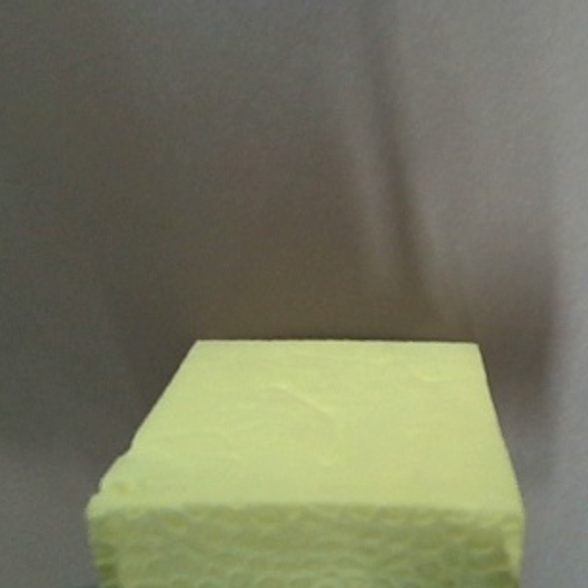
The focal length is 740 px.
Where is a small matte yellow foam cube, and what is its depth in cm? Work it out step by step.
Location: (306, 525)
Edge pixels: (92, 543), (520, 543)
Size in pixels = 520 - 92 = 428 px
Real size ≈ 5.8 cm
Depth = focal length · real size / size in pixels = 740 · 5.8 / 428 = 10.0 cm
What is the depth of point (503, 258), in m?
0.150
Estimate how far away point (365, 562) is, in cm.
10.0
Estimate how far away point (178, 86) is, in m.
0.150
